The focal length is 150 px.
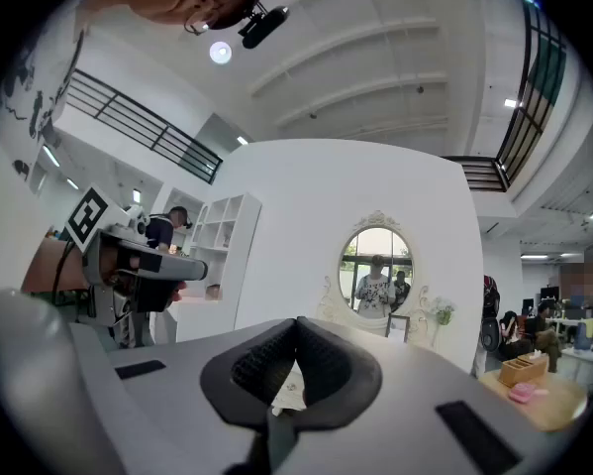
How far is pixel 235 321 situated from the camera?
1371 millimetres

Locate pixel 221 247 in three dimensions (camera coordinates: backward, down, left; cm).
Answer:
(-146.8, 10.0, 79.0)

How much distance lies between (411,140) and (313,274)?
5.06 metres

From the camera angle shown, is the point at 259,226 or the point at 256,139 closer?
the point at 259,226

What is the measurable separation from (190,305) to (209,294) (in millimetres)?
337

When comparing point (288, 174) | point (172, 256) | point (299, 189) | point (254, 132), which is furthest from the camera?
point (254, 132)

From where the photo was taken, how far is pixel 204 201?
2.97m

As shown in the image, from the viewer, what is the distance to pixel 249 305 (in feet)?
4.43

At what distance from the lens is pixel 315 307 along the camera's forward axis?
1019 mm

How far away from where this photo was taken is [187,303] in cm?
102.4

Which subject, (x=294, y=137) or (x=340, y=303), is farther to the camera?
(x=294, y=137)

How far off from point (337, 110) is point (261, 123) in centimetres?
236.1

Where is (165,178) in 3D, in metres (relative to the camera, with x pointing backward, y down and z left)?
(-2.311, -1.210, 2.590)

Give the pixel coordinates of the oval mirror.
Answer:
(376, 268)

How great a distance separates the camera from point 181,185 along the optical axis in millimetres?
2586

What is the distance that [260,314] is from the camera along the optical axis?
49.19 inches

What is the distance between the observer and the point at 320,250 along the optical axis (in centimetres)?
114.8

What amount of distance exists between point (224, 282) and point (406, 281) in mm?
1488
